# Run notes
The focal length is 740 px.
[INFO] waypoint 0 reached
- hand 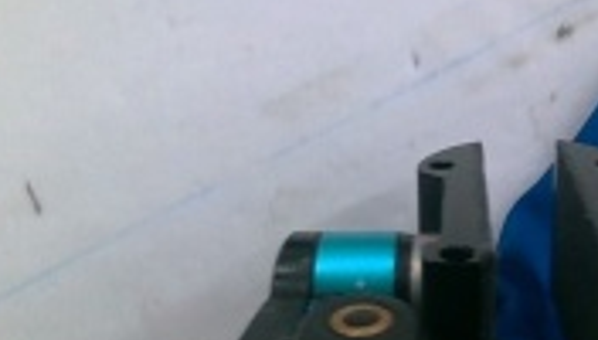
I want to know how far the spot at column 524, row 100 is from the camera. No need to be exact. Approx. 0.13 meters
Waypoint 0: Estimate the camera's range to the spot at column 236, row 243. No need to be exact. Approx. 0.12 meters
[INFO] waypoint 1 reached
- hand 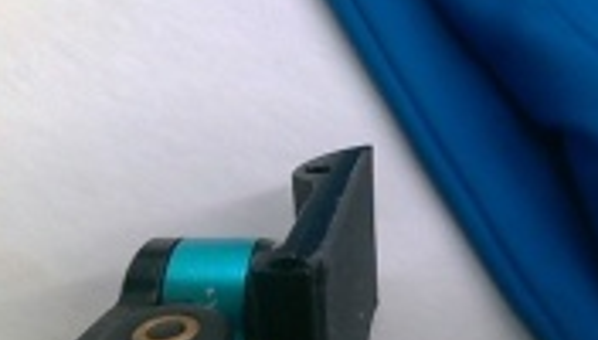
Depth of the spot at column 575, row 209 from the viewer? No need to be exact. Approx. 0.11 meters
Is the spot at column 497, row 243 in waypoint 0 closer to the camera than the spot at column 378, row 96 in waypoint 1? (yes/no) Yes
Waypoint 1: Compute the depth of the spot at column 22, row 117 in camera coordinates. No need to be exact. Approx. 0.11 meters
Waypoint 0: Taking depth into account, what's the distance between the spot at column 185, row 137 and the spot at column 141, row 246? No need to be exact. Approx. 0.02 meters
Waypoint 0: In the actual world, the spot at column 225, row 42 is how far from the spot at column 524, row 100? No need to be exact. Approx. 0.05 meters
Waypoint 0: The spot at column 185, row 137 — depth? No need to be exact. Approx. 0.13 meters
